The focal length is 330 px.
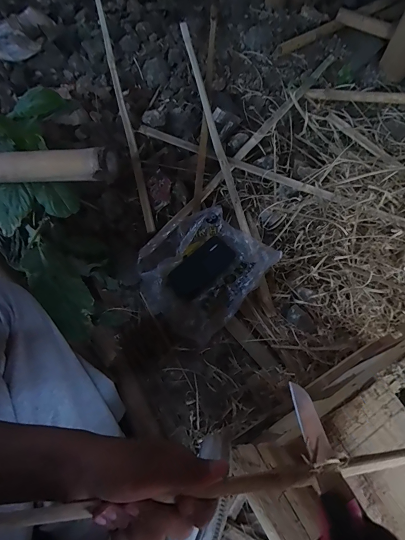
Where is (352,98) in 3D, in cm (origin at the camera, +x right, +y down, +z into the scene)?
(48.1, -55.1, 104.7)

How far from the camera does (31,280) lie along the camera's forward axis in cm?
58.7

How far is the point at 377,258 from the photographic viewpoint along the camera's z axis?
760 mm

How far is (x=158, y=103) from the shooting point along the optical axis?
1016mm

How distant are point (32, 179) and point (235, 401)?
1.866ft

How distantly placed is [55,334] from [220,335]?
346 mm

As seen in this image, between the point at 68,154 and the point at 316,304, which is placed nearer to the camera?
the point at 68,154

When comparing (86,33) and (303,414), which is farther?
(86,33)

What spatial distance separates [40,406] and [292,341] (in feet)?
1.57

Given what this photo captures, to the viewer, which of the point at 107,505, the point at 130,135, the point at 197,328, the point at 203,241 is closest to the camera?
the point at 107,505

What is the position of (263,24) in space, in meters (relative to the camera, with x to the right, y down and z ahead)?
(0.208, -0.842, 1.119)

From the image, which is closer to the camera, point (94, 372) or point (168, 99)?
point (94, 372)

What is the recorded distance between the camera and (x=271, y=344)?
27.05 inches

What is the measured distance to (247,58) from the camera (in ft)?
3.58

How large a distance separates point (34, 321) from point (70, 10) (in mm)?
1270

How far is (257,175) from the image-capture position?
2.920 feet

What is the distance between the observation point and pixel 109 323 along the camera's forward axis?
64.1 cm

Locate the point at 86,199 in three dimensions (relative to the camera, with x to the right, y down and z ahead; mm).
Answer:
(-296, -180, 835)

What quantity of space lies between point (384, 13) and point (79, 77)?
3.580ft

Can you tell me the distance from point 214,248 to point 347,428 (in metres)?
0.55

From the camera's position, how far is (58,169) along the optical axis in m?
0.55

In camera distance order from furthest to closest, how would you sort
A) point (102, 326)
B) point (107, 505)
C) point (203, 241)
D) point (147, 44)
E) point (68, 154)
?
1. point (147, 44)
2. point (203, 241)
3. point (102, 326)
4. point (68, 154)
5. point (107, 505)

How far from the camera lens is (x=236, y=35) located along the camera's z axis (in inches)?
44.07
